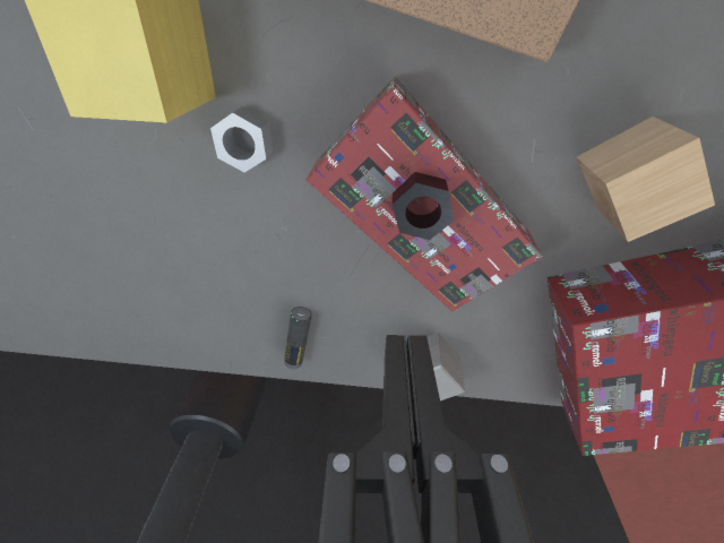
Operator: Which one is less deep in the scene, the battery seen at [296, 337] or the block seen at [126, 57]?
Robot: the block
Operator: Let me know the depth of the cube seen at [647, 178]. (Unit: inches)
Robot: around 8 inches
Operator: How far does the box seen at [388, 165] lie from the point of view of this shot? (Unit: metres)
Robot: around 0.22 metres
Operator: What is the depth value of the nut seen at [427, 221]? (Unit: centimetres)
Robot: around 23 centimetres
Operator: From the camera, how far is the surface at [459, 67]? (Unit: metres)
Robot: around 0.21 metres
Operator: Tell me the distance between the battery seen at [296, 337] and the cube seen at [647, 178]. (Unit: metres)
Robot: around 0.27 metres
